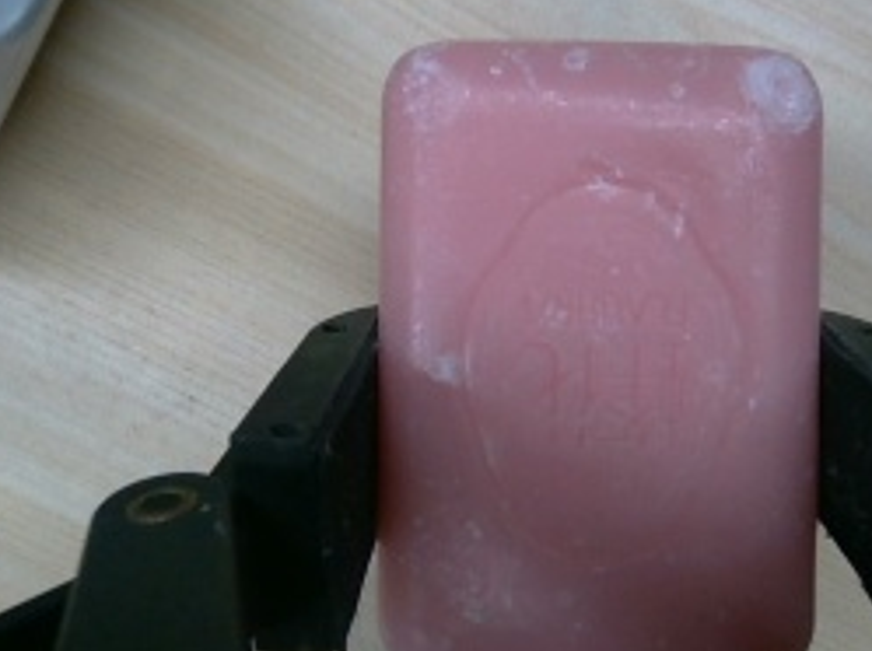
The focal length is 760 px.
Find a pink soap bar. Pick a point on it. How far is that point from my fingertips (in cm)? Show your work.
Where the fingertips would meet: at (584, 358), depth ≈ 11.2 cm
Pink soap bar: at (600, 166), depth ≈ 7.9 cm
Ahead = object depth - fingertip depth = 7.9 - 11.2 = -3.3 cm
Right of the fingertips ≈ -0.1 cm
Down from the fingertips ≈ -2.2 cm
Distance = √(ahead² + right² + down²) = √((-3.3)² + (-0.1)² + (-2.2)²) = 4.0 cm
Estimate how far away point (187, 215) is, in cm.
15.5
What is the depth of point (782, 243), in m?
0.08
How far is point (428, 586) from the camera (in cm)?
8.3
